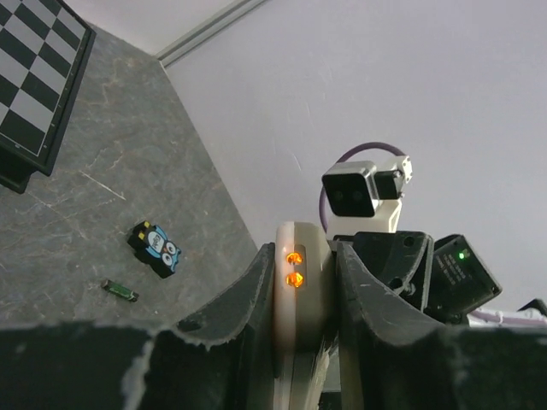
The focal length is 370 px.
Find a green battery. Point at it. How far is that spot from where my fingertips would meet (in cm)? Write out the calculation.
Where the fingertips would meet: pixel (308, 252), depth ≈ 14.9 cm
Green battery: pixel (109, 286), depth ≈ 38.6 cm
Ahead = object depth − fingertip depth = 38.6 − 14.9 = 23.7 cm
Right of the fingertips ≈ -21.2 cm
Down from the fingertips ≈ 6.6 cm
Straight-line distance = √(ahead² + right² + down²) = √(23.7² + (-21.2)² + 6.6²) = 32.5 cm
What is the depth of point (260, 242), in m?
0.858
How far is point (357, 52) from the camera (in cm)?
79.7
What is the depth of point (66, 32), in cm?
47.8
